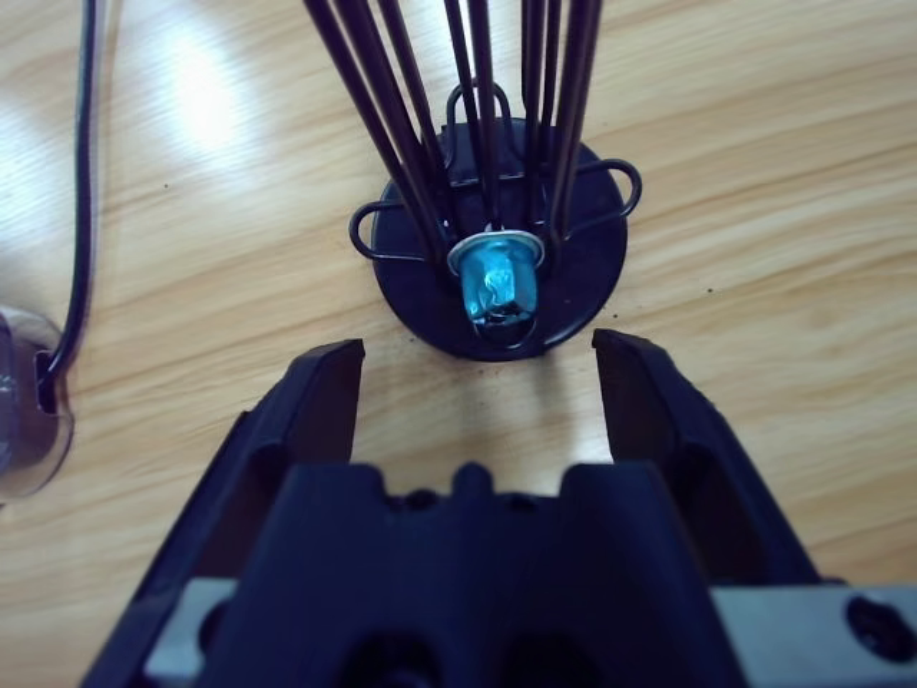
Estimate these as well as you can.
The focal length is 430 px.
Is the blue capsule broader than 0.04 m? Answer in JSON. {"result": false}
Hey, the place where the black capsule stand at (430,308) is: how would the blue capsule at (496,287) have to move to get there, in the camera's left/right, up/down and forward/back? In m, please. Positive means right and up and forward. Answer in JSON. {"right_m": -0.026, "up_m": -0.003, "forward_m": 0.037}
